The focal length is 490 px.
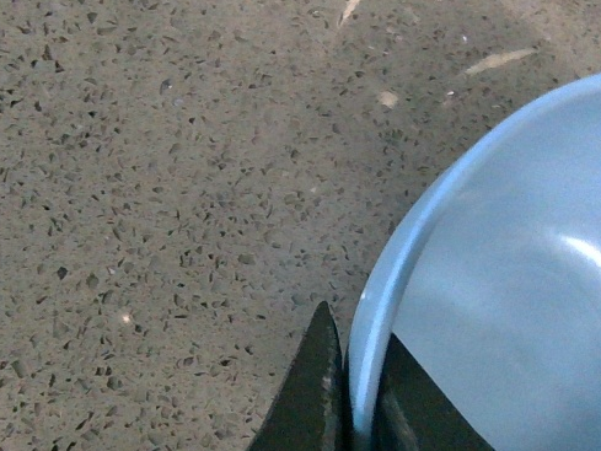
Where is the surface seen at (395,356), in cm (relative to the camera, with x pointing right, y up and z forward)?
(1.6, -2.2, 8.3)

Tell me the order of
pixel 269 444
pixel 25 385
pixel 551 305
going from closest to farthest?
pixel 269 444
pixel 25 385
pixel 551 305

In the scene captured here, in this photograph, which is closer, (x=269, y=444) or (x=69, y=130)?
(x=269, y=444)

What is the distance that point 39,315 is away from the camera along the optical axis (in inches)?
4.46

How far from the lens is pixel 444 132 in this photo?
0.511 feet

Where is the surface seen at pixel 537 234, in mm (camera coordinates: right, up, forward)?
(63, -2, 131)

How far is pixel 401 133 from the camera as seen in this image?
0.495 ft

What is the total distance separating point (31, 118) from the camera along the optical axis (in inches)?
4.70

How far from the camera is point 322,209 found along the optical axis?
13.9 centimetres

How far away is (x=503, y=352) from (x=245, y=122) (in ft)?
0.309

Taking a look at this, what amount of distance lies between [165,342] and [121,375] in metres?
0.013

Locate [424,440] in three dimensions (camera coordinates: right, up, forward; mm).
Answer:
(16, -28, 65)

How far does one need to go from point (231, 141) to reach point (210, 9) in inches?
1.56

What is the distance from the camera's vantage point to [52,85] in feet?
0.400

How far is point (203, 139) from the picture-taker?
0.132 m

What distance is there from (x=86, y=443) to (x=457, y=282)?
9.8 cm

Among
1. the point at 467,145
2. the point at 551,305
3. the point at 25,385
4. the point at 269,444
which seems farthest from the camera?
the point at 467,145

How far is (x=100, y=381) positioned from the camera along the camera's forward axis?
0.115 m

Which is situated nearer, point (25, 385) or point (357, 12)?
point (25, 385)

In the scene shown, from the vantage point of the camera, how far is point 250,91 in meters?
0.138

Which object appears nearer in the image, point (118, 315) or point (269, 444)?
point (269, 444)

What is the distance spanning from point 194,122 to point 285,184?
0.030m

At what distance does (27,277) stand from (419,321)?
0.095 m
